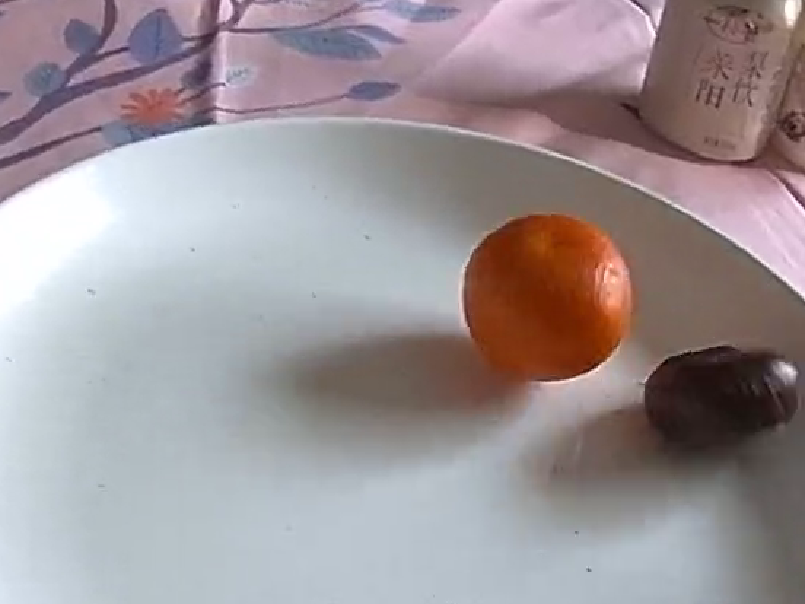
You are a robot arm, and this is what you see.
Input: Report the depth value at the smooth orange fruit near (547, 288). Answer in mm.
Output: The depth is 216 mm.
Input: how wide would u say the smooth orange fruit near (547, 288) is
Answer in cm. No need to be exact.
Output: 4 cm wide.
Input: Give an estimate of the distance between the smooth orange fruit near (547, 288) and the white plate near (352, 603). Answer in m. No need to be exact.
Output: Around 0.09 m.
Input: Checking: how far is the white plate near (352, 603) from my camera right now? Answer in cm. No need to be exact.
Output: 19 cm, roughly.
